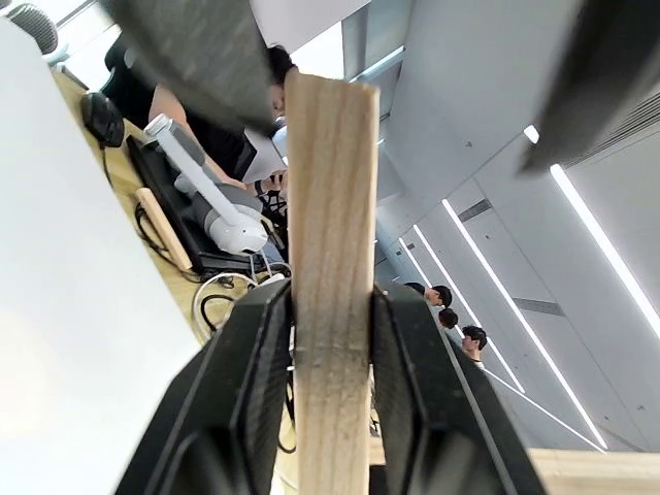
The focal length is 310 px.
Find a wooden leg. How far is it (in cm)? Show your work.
Pixel: (330, 259)
Edge pixels: (292, 283), (372, 283)
Span in the image = 372 - 292 = 80 px
True span ≈ 2.3 cm
Depth = focal length · true span / span in the image = 310 · 2.3 / 80 = 8.9 cm
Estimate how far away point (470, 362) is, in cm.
6.2
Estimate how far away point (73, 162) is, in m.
0.373
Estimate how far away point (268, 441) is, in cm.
6.8
